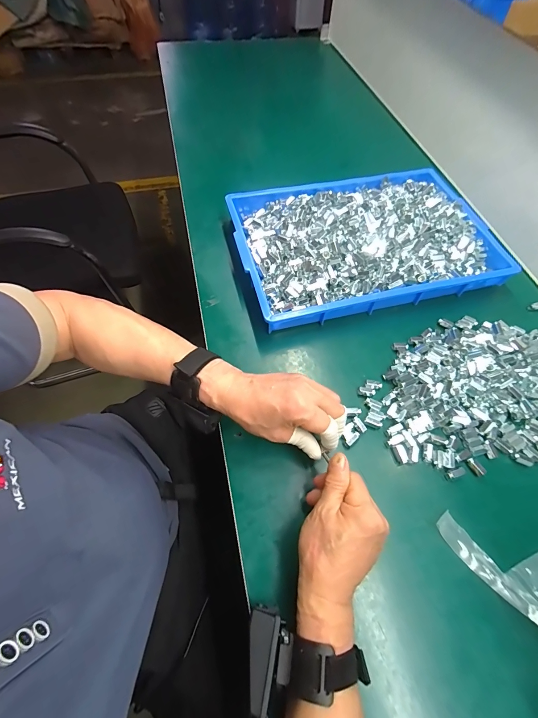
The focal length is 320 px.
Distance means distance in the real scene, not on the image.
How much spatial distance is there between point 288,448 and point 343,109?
2.957ft

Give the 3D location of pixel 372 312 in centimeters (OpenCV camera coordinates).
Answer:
(16.4, -7.4, 50.3)

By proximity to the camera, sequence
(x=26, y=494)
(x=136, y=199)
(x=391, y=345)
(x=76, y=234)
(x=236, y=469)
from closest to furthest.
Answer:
(x=26, y=494) → (x=236, y=469) → (x=391, y=345) → (x=76, y=234) → (x=136, y=199)

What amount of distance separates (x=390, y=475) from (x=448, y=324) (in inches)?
9.91

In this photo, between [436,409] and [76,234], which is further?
[76,234]

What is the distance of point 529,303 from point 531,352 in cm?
12.9

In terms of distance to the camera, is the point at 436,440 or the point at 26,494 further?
the point at 436,440

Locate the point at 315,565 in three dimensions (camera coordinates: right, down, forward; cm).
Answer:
(4.1, 18.3, 28.2)

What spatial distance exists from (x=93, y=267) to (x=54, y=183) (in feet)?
1.785

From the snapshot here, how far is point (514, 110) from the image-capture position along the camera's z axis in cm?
53.9

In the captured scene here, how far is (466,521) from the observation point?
0.362 m

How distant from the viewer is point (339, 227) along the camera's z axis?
1.668ft

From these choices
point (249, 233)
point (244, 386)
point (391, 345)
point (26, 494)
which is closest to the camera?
point (26, 494)

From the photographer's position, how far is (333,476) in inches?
12.67

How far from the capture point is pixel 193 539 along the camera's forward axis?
1.709 feet

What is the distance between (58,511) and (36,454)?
50mm

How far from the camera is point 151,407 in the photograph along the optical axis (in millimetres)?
597

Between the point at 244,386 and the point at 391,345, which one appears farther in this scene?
the point at 391,345

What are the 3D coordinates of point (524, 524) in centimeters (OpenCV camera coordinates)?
(29.5, 19.1, 36.6)

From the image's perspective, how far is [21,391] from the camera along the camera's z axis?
1.207 m

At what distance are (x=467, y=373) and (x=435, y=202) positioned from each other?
315 millimetres

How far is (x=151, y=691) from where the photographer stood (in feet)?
1.277

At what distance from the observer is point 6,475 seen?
21.5cm
